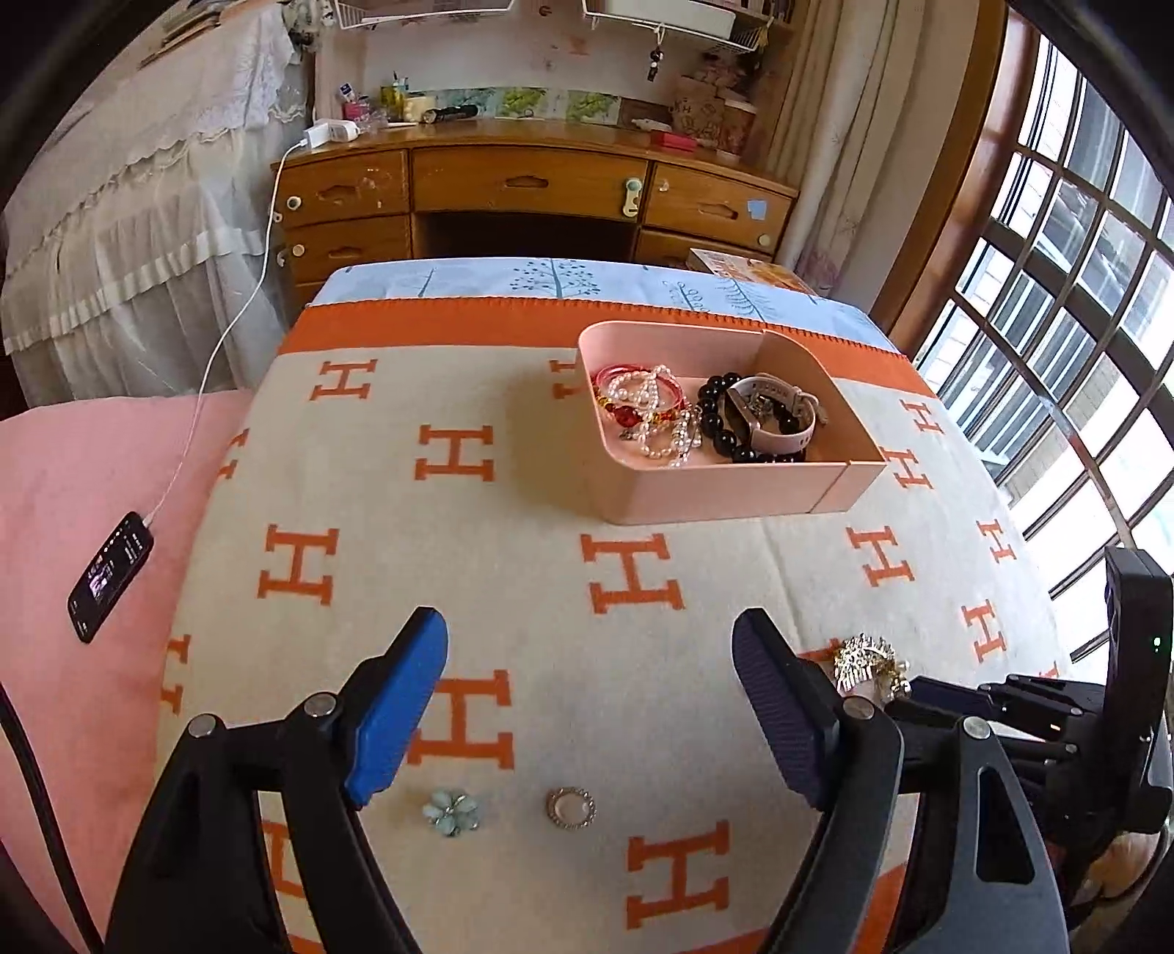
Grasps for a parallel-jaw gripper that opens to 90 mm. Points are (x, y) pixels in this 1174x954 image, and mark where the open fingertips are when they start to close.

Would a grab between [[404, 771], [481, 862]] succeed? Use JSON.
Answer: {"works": true}

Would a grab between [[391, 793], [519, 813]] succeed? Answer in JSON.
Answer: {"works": true}

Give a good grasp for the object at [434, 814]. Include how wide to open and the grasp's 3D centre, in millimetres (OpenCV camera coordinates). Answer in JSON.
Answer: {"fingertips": [[432, 767], [473, 851]], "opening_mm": 39, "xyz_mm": [-52, 123, 142]}

